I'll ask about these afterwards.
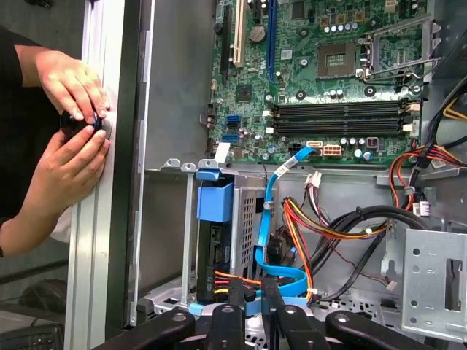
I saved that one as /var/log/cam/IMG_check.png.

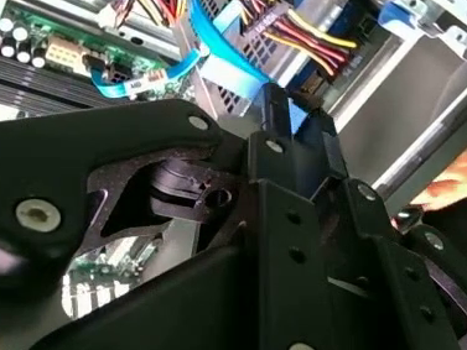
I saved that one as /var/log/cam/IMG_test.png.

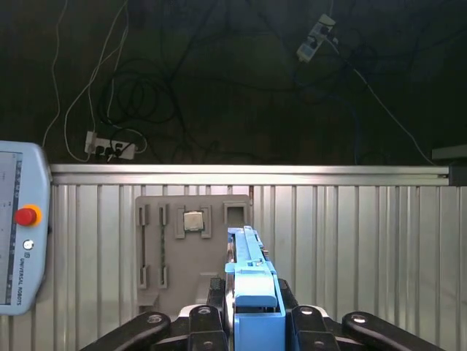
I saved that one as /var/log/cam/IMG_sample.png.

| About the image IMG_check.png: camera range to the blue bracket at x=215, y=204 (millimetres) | 223 |
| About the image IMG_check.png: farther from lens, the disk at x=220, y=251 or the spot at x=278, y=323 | disk at x=220, y=251 |
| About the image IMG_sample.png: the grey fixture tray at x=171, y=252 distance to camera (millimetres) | 522 |
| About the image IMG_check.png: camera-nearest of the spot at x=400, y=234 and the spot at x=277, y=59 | spot at x=400, y=234 |
